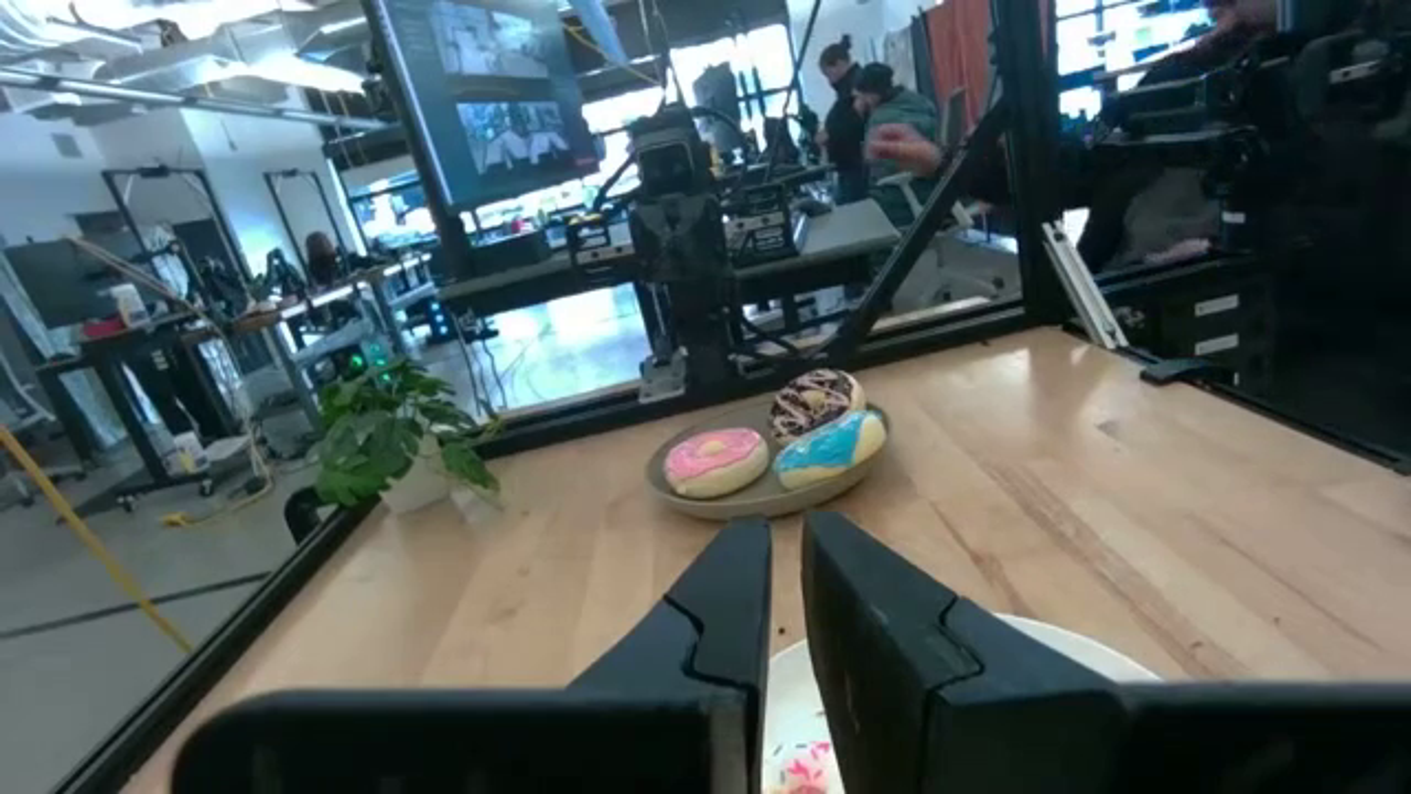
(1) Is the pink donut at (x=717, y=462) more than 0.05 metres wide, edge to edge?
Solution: Yes
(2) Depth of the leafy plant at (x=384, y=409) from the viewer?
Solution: 0.641 metres
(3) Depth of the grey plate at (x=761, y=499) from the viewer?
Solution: 0.486 metres
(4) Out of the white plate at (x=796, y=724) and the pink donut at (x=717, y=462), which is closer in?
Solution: The white plate
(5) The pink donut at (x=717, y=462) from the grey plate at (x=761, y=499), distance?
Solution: 0.055 metres
